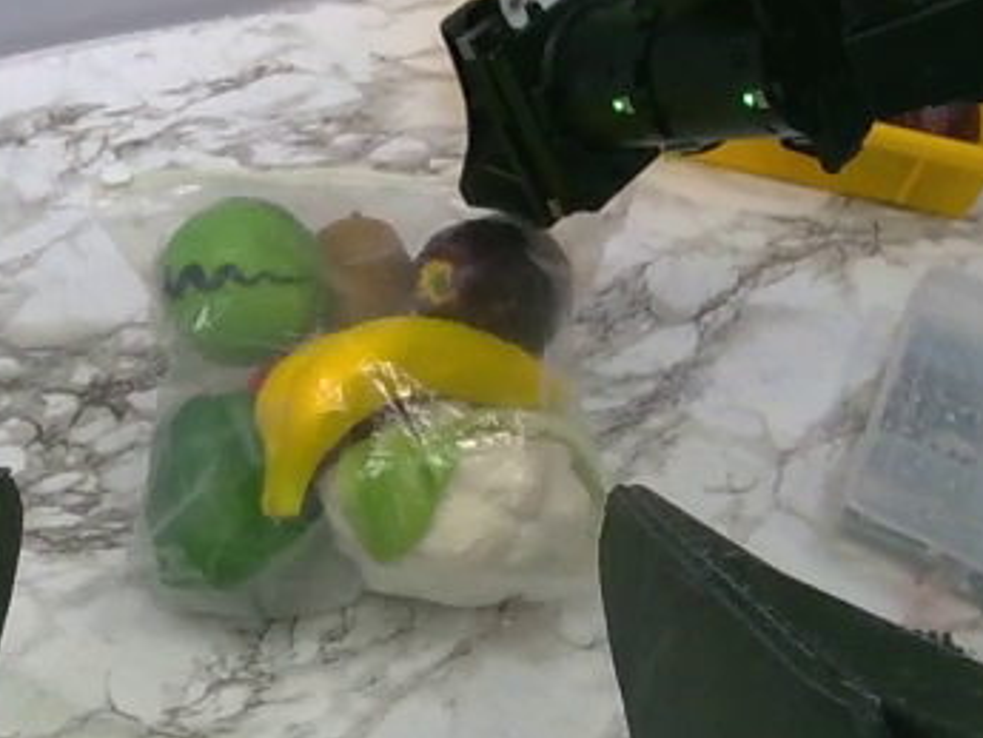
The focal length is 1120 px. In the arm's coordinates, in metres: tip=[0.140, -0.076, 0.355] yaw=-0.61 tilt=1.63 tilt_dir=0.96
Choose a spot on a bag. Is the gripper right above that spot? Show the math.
Bag: at (368, 411)
Where the gripper would land: below the picture
Gap right in the picture ≈ 0.035 m
Gap up in the picture ≈ 0.220 m
Picture right, in the arm's axes = (cos(yaw), sin(yaw)) = (cos(-0.61), sin(-0.61)) = (0.820, -0.573)
Picture up, in the arm's axes = (-sin(yaw), cos(yaw)) = (0.573, 0.820)
Move = gap right × picture right + gap up × picture up = 0.035 × (0.820, -0.573) + 0.220 × (0.573, 0.820) = (0.155, 0.160) m
Target = tip + move = (0.140, -0.076) + (0.155, 0.160) = (0.295, 0.084) m
Distance to move = √(0.155² + 0.160²) = 0.223 m
Lined up (within 0.02 m)? 0.223 ≥ 0.02, so no
